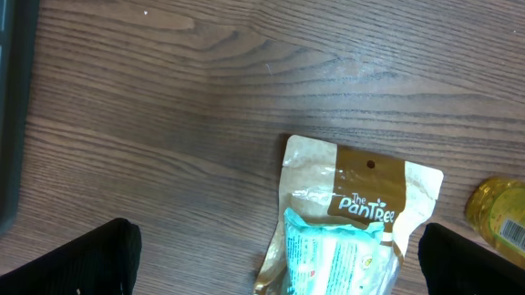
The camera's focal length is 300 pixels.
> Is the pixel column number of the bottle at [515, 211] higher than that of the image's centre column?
yes
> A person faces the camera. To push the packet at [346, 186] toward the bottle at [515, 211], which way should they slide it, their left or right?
left
